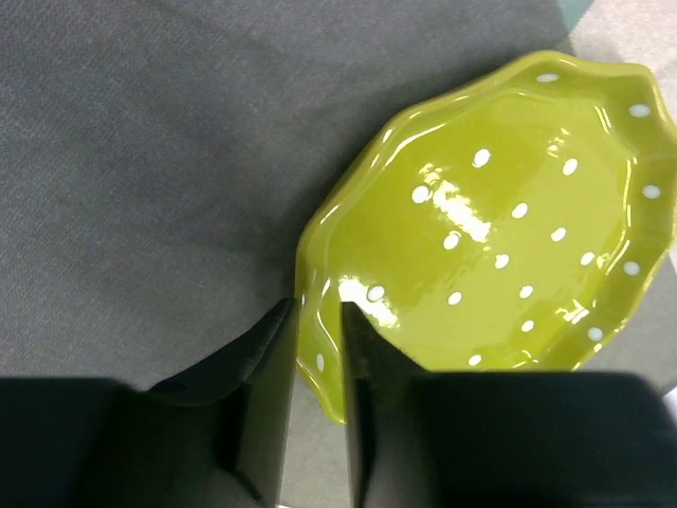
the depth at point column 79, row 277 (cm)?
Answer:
13.9 centimetres
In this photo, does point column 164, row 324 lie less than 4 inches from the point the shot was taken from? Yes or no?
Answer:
no
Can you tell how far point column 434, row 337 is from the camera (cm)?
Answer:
20.4 centimetres
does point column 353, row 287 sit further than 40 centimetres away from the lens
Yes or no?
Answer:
no
